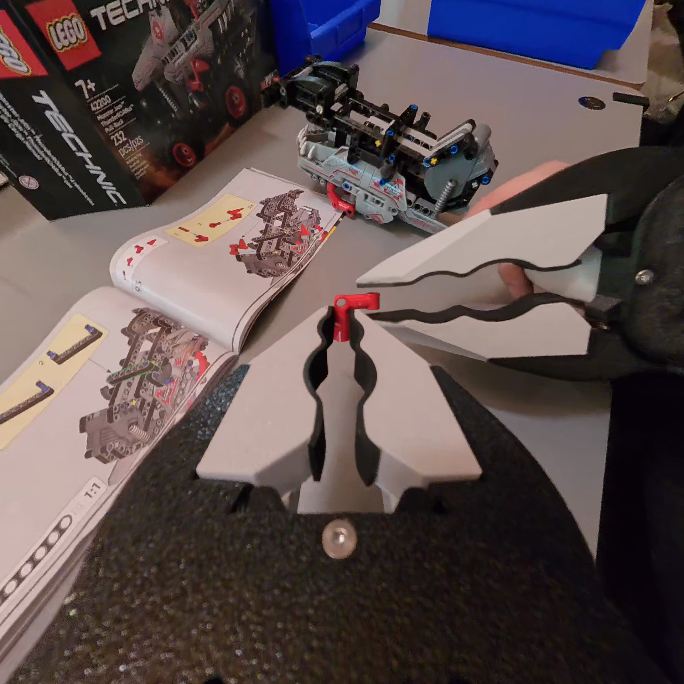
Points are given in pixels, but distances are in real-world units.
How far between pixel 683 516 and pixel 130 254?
404mm

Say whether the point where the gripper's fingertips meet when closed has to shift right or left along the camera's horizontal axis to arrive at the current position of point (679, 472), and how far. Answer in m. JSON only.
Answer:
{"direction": "right", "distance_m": 0.208}

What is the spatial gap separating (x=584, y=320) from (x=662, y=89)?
3.759ft

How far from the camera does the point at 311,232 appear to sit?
0.896 ft

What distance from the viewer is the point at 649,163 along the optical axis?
10.3 centimetres

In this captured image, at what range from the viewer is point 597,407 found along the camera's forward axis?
202 millimetres

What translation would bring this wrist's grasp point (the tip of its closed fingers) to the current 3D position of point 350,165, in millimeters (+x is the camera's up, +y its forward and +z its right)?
(129, 81, 7)

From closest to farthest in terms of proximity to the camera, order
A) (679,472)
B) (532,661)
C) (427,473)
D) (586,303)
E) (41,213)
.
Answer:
(532,661) → (427,473) → (586,303) → (679,472) → (41,213)

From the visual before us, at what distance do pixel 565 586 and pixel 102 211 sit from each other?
15.58 inches

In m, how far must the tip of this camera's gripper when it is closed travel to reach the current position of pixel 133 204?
0.269

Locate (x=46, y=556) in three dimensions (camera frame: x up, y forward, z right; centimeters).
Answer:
(-11.5, 15.4, -15.9)

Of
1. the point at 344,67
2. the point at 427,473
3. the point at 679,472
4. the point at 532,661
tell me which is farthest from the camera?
the point at 344,67

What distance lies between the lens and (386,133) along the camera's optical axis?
207 mm

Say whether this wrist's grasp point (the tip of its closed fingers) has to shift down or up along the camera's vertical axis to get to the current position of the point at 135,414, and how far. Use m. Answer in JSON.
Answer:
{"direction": "down", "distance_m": 0.062}

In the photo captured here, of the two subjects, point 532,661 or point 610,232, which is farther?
point 610,232

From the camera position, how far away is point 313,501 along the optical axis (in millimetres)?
172

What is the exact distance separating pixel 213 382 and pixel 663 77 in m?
1.257

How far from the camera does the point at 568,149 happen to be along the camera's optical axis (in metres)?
0.344

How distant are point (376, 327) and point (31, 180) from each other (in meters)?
0.330

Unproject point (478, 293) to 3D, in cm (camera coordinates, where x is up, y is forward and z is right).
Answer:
(4.2, 24.6, 11.7)

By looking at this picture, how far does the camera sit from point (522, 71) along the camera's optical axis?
43.4 cm

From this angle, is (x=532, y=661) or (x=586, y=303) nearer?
(x=532, y=661)

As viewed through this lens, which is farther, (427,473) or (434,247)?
(434,247)

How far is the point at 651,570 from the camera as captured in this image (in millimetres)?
157

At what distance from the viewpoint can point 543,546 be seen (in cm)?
5.3

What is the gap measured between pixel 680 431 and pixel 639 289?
0.157 m

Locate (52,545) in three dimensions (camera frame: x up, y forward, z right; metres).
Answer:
(-0.111, 0.156, -0.158)
